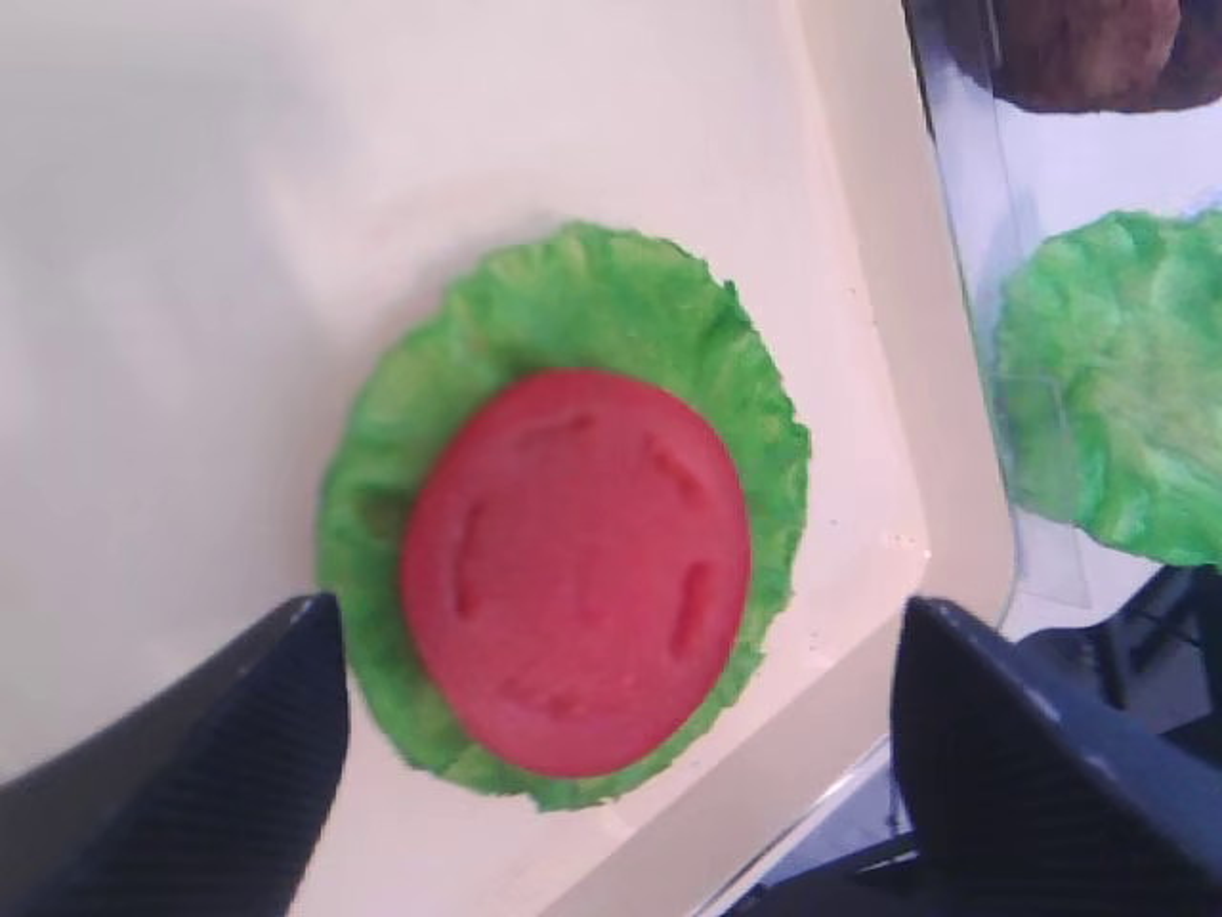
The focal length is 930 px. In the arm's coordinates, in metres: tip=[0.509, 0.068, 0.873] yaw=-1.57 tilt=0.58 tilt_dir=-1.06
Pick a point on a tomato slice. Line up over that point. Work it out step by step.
Tomato slice: at (573, 570)
Where the gripper would land: (457, 542)
Offset right in the image ≈ 0.023 m
Offset up in the image ≈ -0.008 m
Image right, in the arm's axes = (cos(yaw), sin(yaw)) = (cos(-1.57), sin(-1.57)) = (0.001, -1.000)
Image up, in the arm's axes = (-sin(yaw), cos(yaw)) = (1.000, 0.001)
Move = offset right · image right + offset up · image up = 0.023 · (0.001, -1.000) + (-0.008) · (1.000, 0.001) = (-0.008, -0.023) m
New position = tip + move = (0.509, 0.068) + (-0.008, -0.023) = (0.501, 0.045) m
Length of the move = √((-0.008)² + (-0.023)²) = 0.024 m
Lined up before the move (within 0.02 m)? 0.024 ≥ 0.02, so no
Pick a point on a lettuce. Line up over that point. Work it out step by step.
Lettuce: at (757, 411)
Where the gripper would land: (457, 542)
Offset right in the image ≈ 0.088 m
Offset up in the image ≈ 0.018 m
Image right, in the arm's axes = (cos(yaw), sin(yaw)) = (cos(-1.57), sin(-1.57)) = (0.001, -1.000)
Image up, in the arm's axes = (-sin(yaw), cos(yaw)) = (1.000, 0.001)
Move = offset right · image right + offset up · image up = 0.088 · (0.001, -1.000) + 0.018 · (1.000, 0.001) = (0.018, -0.088) m
New position = tip + move = (0.509, 0.068) + (0.018, -0.088) = (0.527, -0.020) m
Length of the move = √(0.018² + (-0.088)²) = 0.090 m
Lined up before the move (within 0.02 m)? 0.090 ≥ 0.02, so no
